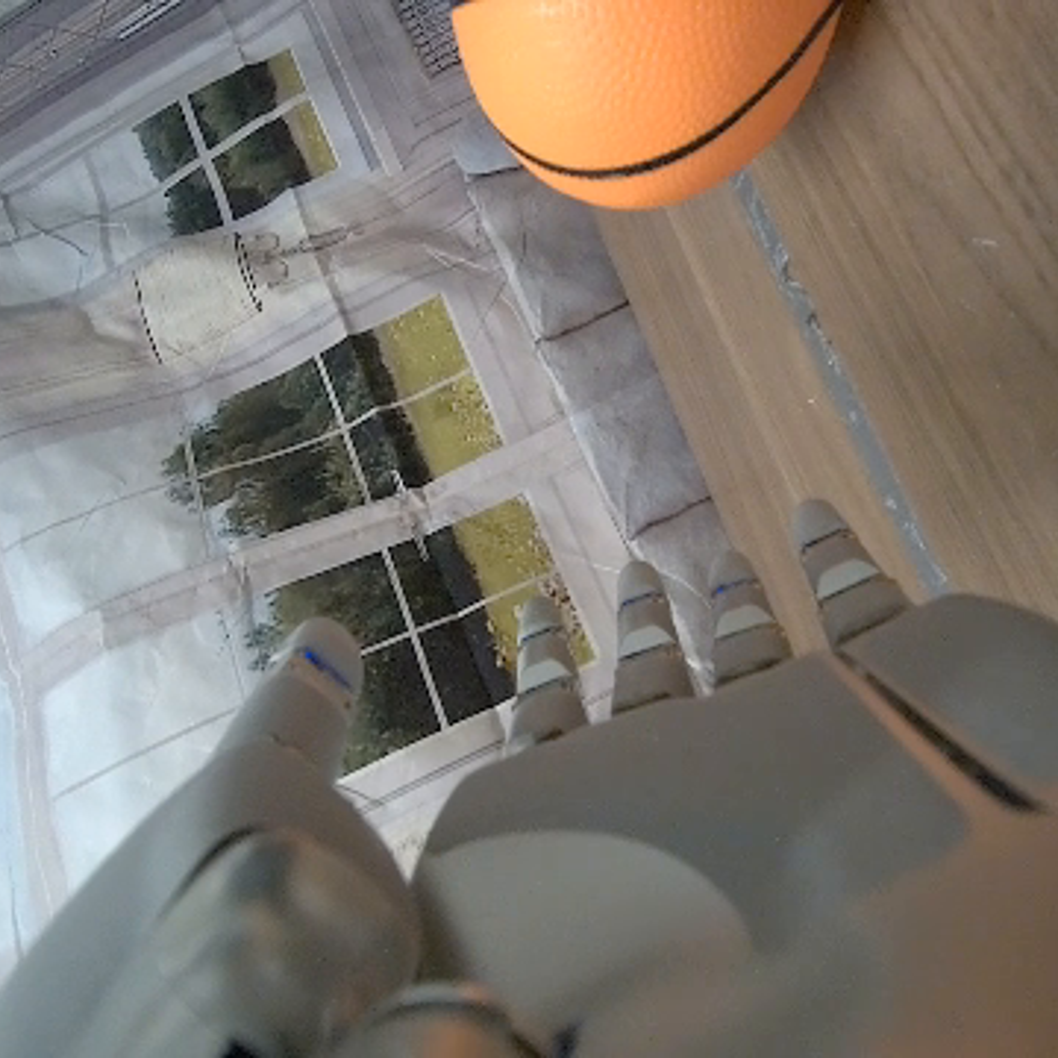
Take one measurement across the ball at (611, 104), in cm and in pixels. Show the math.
True size ~ 9.3 cm
Endpoints: (480, 104), (797, 104)
Size in the image = 797 - 480 = 317 px
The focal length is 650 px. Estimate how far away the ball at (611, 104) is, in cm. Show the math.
Depth = focal length * true size / size in the image = 650 * 9.3 / 317 = 19.1 cm
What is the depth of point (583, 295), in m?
0.599
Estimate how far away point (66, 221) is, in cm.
69.2
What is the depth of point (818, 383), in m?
0.300
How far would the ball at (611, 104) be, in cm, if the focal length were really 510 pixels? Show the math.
Depth = focal length * true size / size in the image = 510 * 9.3 / 317 = 15.0 cm
